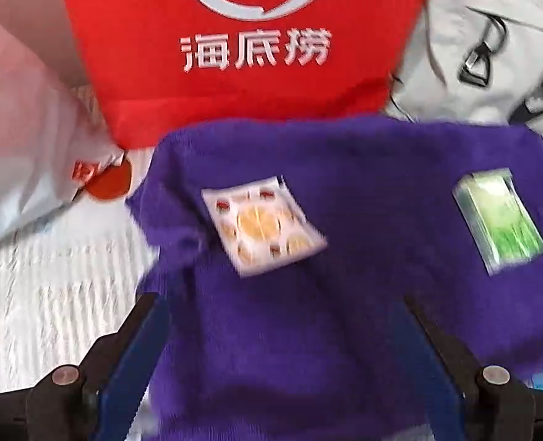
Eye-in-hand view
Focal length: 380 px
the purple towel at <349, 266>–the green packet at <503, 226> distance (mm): 121
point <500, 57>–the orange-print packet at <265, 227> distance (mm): 241
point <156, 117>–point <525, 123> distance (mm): 336
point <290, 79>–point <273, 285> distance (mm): 138
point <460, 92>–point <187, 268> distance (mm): 253
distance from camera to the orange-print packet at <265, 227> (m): 0.240
